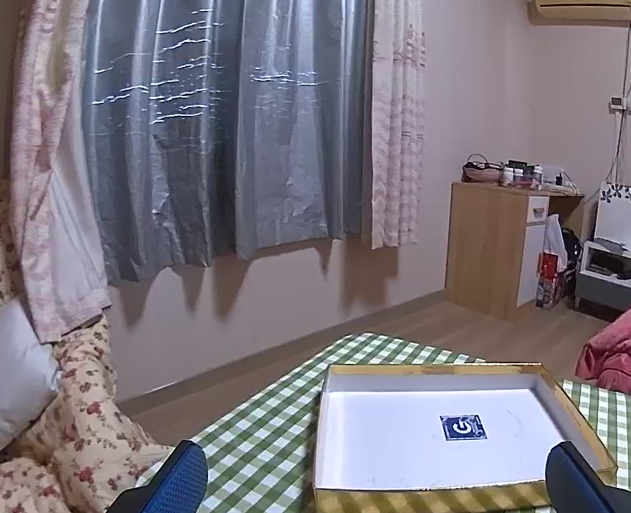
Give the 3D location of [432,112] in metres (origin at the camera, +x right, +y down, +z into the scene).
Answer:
(0.565, -0.753, 1.984)

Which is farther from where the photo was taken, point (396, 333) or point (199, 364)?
point (396, 333)

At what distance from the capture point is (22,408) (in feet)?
2.029

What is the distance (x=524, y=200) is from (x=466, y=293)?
2.076 ft

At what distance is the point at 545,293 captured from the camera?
213.2cm

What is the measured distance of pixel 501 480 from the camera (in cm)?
32.0

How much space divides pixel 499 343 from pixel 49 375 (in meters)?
1.791

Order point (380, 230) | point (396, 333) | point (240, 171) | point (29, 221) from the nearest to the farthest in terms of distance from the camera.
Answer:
point (29, 221), point (240, 171), point (380, 230), point (396, 333)

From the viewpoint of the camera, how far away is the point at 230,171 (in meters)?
1.339

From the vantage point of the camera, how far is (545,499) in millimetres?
276

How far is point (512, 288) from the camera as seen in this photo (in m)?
1.990

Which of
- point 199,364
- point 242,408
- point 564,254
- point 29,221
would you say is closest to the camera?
point 242,408

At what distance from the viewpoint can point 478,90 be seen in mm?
2169

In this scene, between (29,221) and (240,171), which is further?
(240,171)

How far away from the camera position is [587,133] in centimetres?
224.5

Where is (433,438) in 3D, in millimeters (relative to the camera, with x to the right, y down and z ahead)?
(122, 189, 394)

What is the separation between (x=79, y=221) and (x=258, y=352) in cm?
93.1

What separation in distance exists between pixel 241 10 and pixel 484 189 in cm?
148.7

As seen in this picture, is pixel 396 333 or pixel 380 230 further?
pixel 396 333

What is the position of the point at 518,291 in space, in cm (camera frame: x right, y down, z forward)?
(104.5, 15.4, 197.4)

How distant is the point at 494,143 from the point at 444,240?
29.36 inches

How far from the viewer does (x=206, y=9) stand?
112.2 centimetres

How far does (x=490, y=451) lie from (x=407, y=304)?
5.956ft
